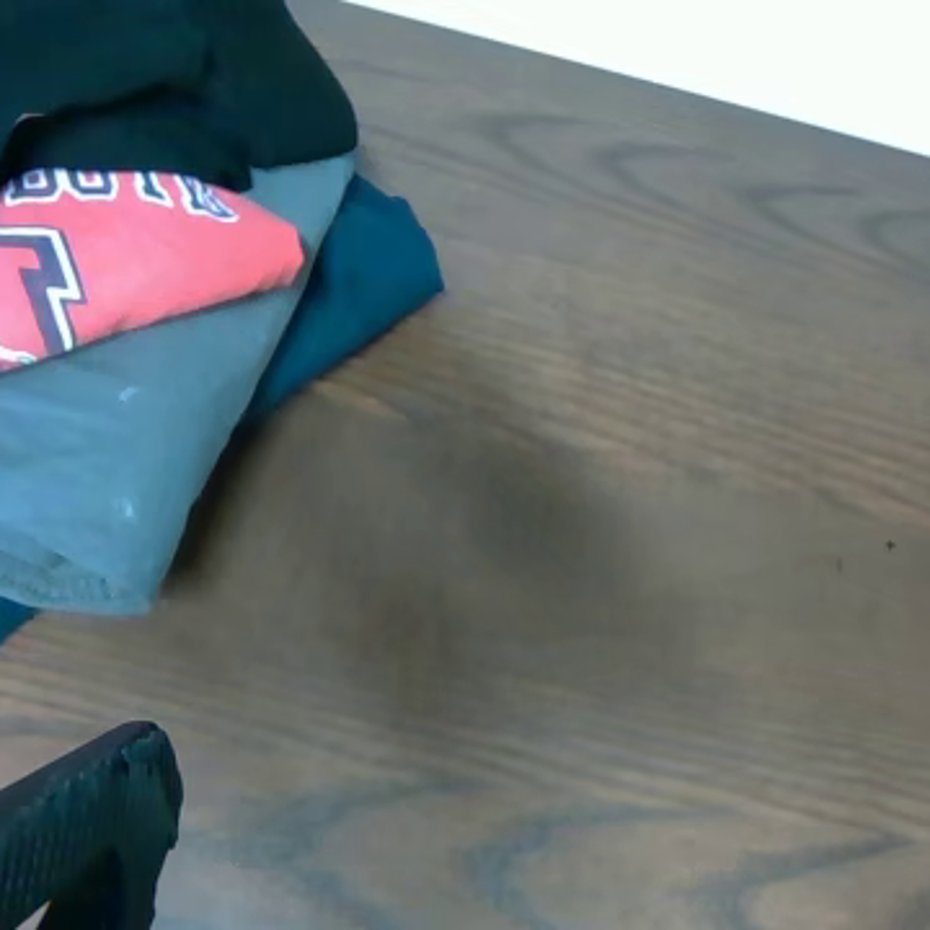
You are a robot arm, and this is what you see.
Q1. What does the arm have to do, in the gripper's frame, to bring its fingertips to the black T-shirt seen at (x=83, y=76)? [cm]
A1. left by 18.1; up by 6.6; forward by 26.8

